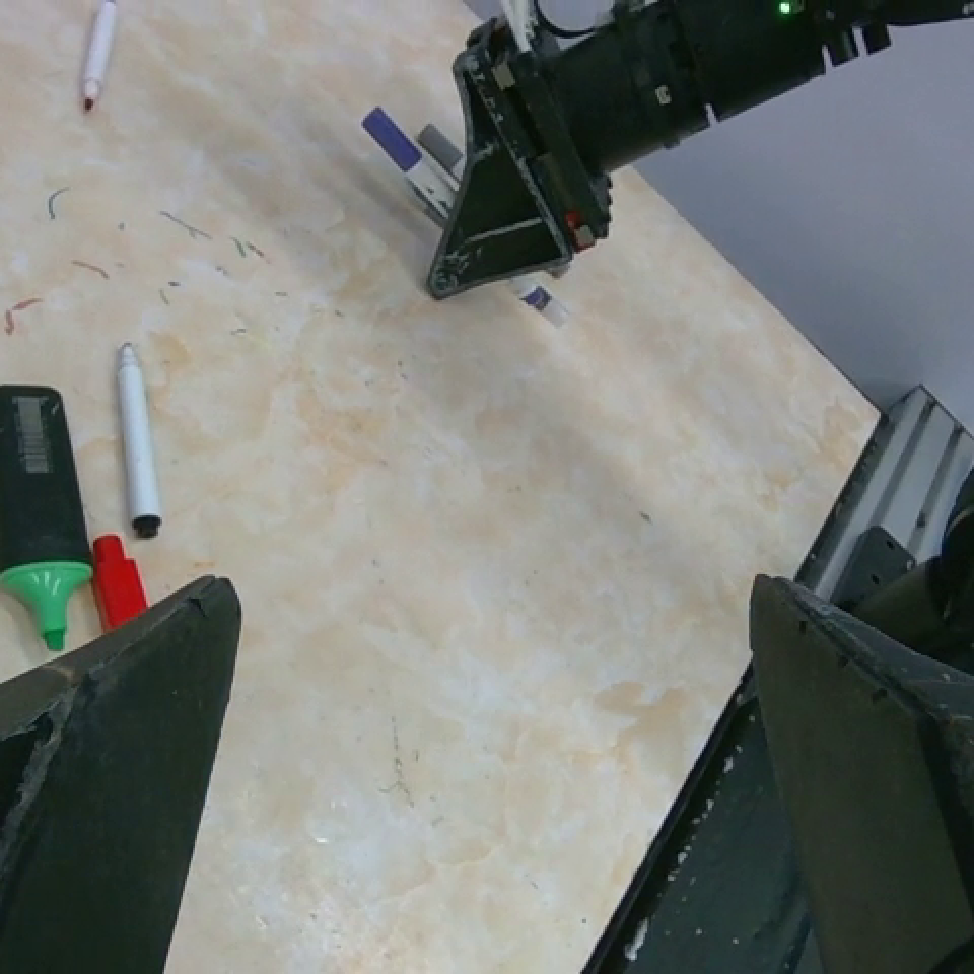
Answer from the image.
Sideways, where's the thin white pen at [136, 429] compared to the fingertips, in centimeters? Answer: Left 13.1cm
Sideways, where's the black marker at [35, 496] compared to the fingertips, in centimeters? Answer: Left 14.8cm
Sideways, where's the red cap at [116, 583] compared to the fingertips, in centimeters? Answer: Left 12.2cm
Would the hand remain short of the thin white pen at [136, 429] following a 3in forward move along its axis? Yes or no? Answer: Yes
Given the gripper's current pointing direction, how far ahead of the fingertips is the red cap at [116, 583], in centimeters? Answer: 7.7cm
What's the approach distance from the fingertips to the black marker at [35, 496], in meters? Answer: 0.097m
